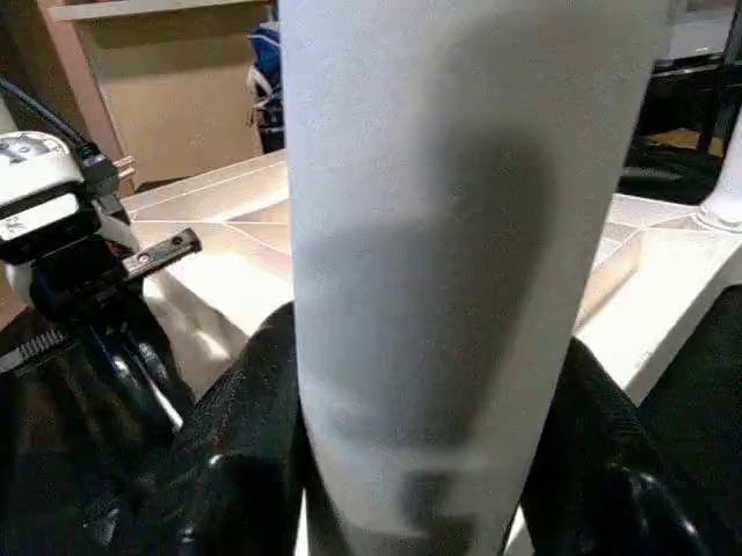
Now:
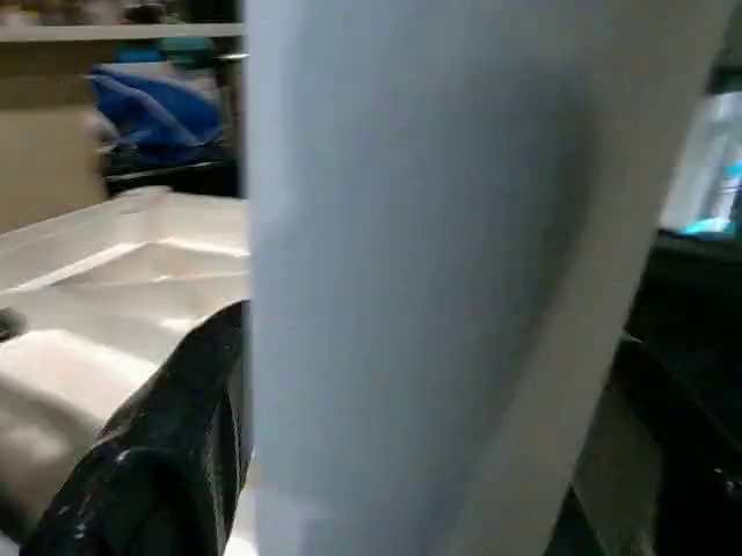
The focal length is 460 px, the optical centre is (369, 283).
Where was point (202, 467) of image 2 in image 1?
on the gripper
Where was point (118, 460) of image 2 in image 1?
on the gripper
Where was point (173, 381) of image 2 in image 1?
on the gripper
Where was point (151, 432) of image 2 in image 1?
on the gripper
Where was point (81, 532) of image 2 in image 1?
on the gripper
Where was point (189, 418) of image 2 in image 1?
on the gripper
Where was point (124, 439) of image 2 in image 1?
on the gripper
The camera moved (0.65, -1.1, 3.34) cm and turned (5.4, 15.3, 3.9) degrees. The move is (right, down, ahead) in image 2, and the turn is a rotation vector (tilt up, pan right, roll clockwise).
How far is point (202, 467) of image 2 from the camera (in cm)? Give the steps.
Match in image 1: it moves with the camera, so can't triangulate
Depth ≈ 5.5 cm
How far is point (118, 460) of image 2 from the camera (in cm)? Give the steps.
Match in image 1: it moves with the camera, so can't triangulate
Depth ≈ 5.1 cm
